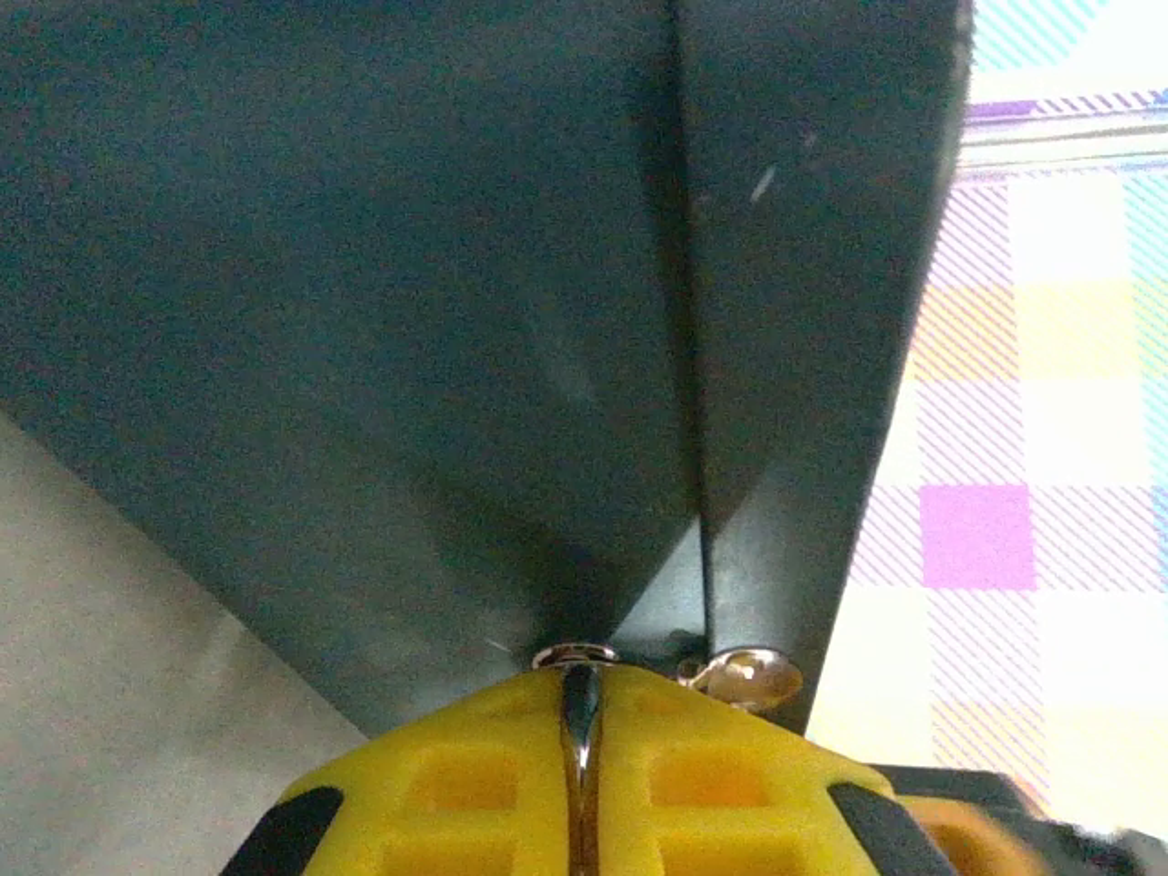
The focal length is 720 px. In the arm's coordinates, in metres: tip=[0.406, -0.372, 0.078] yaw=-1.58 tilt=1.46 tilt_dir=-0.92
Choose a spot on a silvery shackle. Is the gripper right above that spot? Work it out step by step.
Silvery shackle: pixel (577, 716)
Going straight down, the gripper lands at: (579, 711)
Error right in the picture ≈ -0.018 m
Error up in the picture ≈ 0.003 m
Picture right, in the arm's axes = (cos(yaw), sin(yaw)) = (cos(-1.58), sin(-1.58)) = (-0.009, -1.000)
Picture up, in the arm's axes = (-sin(yaw), cos(yaw)) = (1.000, -0.009)
Move = error right × picture right + error up × picture up = -0.018 × (-0.009, -1.000) + 0.003 × (1.000, -0.009) = (0.003, 0.018) m
Goal = tip + move = (0.406, -0.372) + (0.003, 0.018) = (0.409, -0.354) m
Distance to move = √(0.003² + 0.018²) = 0.018 m
Lined up (within 0.02 m)? 0.018 < 0.02, so yes
